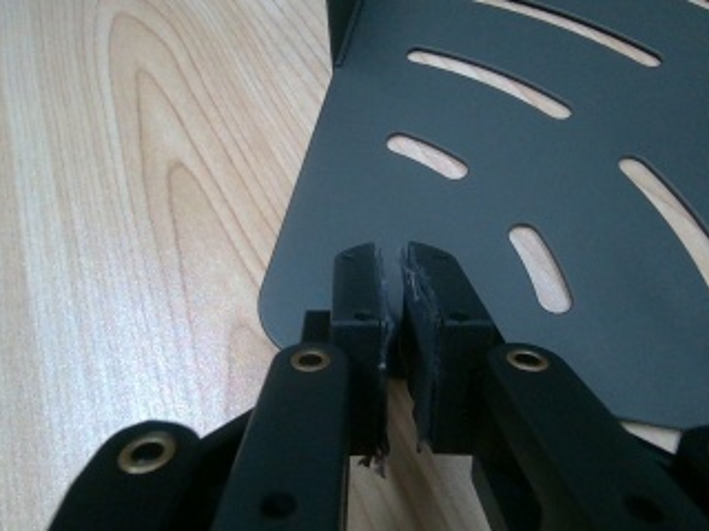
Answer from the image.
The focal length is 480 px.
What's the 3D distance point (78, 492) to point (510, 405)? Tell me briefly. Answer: Just about 2.0 inches.
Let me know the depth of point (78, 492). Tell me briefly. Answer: 2.0 inches, roughly.
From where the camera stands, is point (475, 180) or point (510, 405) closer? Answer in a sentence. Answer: Pretty sure it's point (510, 405).
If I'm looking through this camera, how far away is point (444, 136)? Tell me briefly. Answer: Somewhere near 5.7 inches.
